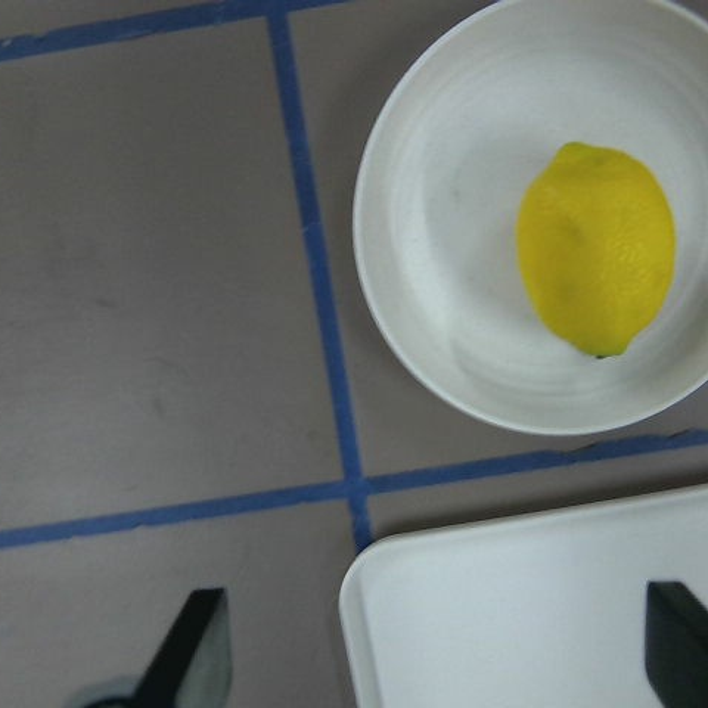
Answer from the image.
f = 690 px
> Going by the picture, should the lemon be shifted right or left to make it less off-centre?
Left.
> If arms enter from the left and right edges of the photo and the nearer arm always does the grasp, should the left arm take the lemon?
No.
